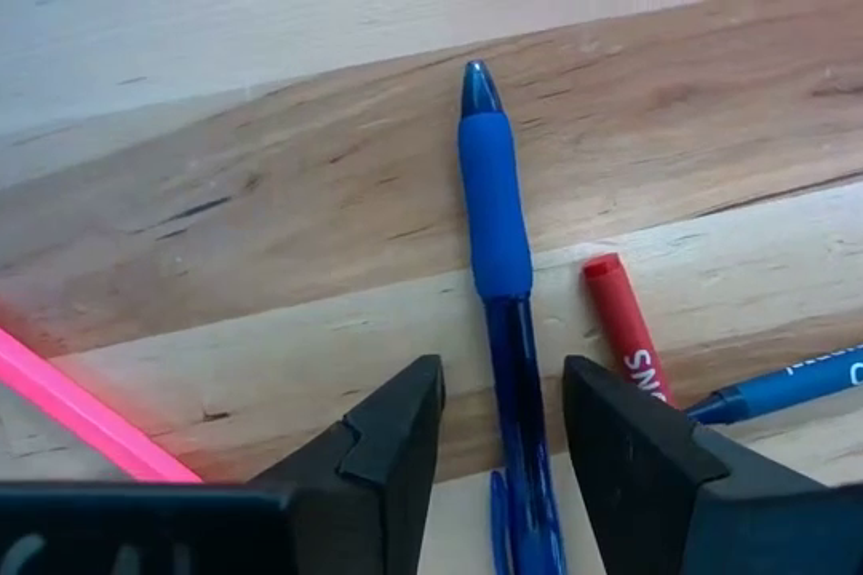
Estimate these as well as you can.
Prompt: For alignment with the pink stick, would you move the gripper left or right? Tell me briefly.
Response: Pretty sure it's left.

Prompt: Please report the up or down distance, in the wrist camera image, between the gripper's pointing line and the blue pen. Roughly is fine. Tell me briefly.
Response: You need 3 cm up.

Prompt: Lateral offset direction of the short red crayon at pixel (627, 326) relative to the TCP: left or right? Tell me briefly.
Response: Right, no doubt.

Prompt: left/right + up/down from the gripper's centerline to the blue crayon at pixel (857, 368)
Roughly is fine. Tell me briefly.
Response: That's 7 cm to the right and 0 cm up.

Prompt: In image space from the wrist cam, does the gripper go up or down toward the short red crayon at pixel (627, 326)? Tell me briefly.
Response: Up, in the image.

